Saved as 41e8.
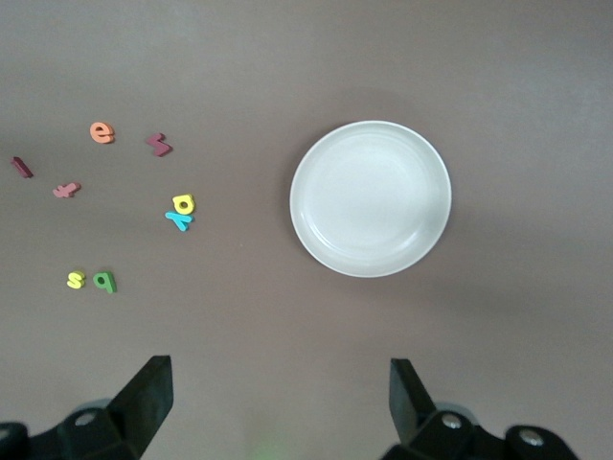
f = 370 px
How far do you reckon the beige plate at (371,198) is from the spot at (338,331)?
They're about 8.0 inches apart.
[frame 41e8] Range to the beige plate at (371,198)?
18.9 inches, roughly.
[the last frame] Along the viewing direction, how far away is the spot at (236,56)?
Its depth is about 17.3 inches.
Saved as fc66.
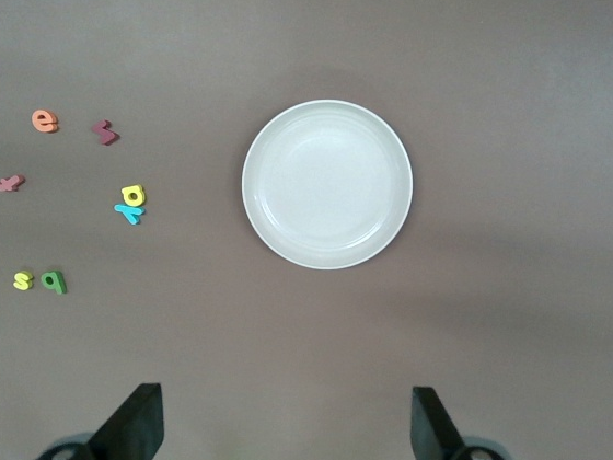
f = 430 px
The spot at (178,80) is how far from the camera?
I'd say 19.8 inches.
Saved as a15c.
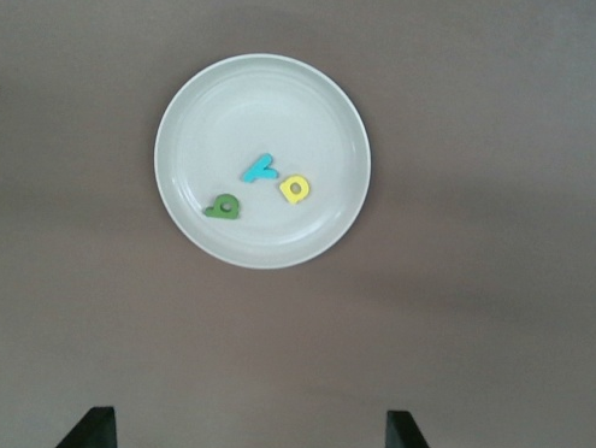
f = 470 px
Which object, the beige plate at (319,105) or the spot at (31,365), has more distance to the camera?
The spot at (31,365) is further.
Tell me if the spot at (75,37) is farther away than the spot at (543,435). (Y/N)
N
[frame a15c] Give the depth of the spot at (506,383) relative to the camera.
21.0 inches or so.
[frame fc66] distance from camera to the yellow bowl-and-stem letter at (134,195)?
Somewhere near 21.3 inches.
